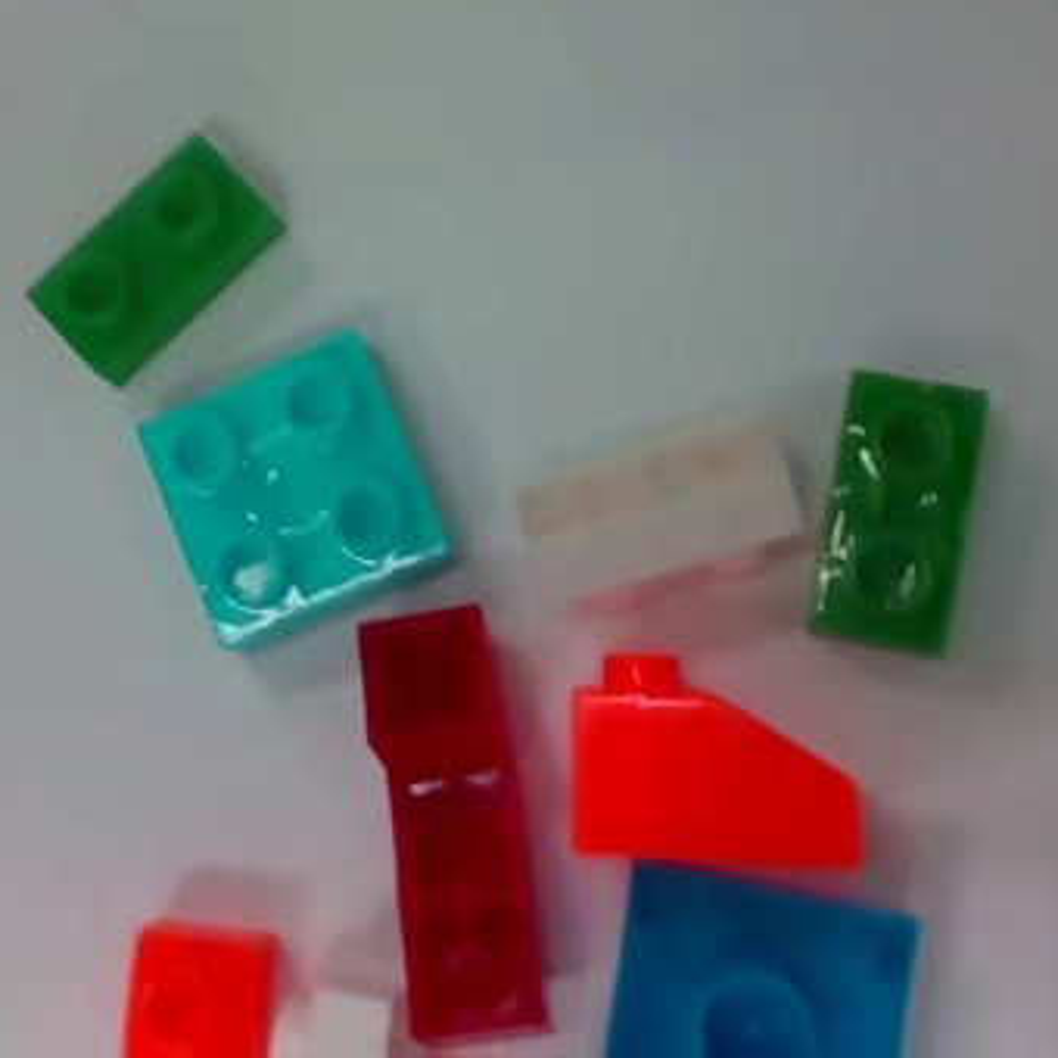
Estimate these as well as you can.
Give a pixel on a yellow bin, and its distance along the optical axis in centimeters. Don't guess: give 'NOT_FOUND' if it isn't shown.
NOT_FOUND
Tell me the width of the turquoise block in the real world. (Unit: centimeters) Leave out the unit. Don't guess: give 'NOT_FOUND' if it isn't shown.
3.2
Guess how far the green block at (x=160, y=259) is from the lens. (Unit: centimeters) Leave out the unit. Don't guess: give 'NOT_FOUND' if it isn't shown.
24.4
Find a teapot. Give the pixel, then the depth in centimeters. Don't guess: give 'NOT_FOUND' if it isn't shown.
NOT_FOUND
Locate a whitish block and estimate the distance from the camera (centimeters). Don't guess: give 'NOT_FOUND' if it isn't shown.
(x=661, y=508), 22.1 centimeters
